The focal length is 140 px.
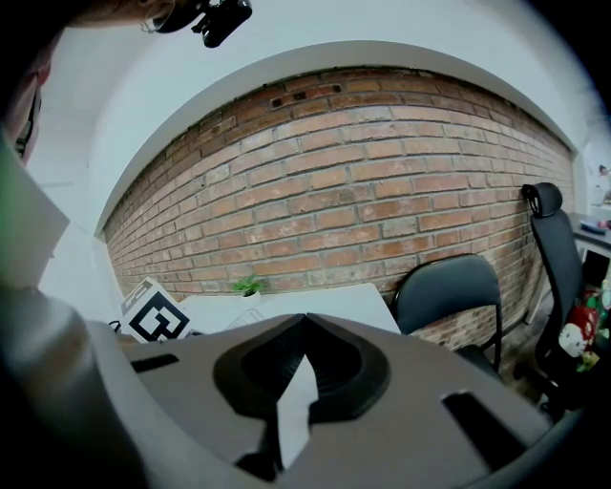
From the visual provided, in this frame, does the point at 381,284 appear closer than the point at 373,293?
No

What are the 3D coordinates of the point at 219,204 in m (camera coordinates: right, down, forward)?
(-0.299, -0.130, 0.441)

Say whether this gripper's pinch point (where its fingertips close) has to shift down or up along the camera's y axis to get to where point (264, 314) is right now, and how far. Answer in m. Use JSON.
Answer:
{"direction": "down", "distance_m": 0.150}

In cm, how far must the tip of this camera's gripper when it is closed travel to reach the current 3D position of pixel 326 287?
35.5

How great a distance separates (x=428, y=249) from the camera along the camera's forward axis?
1.208 feet

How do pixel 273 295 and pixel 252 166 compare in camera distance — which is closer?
pixel 252 166

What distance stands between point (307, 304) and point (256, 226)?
0.921 feet

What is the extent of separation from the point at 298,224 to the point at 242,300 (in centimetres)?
28.9

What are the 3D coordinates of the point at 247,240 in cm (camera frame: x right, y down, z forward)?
(-19.2, -0.9, 45.0)

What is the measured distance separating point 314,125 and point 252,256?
447 millimetres

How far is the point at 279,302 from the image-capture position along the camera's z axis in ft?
1.388

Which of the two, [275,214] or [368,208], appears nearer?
[368,208]

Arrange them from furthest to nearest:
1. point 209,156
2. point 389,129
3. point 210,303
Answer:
point 210,303 → point 209,156 → point 389,129

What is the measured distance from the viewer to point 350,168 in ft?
1.182

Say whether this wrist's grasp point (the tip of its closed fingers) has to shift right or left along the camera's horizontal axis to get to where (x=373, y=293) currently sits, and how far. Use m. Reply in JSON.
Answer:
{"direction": "right", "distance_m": 0.190}

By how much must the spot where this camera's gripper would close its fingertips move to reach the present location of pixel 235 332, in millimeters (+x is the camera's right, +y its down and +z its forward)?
(-34, -1, -36)

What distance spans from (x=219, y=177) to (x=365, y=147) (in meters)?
0.467

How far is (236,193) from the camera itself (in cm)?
42.6

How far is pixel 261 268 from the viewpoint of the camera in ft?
1.525

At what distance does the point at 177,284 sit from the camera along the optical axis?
0.568 metres

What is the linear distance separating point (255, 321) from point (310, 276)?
0.681ft

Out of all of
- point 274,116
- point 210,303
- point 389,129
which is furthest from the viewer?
point 210,303

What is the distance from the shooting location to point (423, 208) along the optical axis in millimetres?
347

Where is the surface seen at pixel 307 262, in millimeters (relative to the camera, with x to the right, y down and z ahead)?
(4, 59, 434)

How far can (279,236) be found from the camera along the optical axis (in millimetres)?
431

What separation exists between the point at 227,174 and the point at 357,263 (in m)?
0.500

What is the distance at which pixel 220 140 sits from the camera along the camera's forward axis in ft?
1.284
